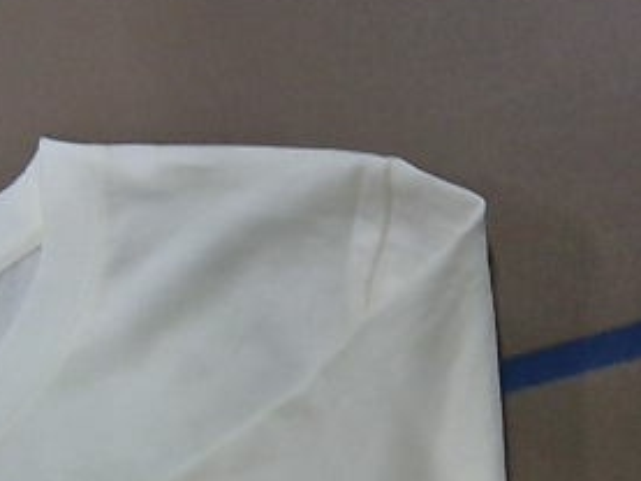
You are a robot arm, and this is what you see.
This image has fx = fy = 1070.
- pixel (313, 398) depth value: 0.335 m
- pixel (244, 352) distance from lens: 0.348 m
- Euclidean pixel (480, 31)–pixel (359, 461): 0.139 m
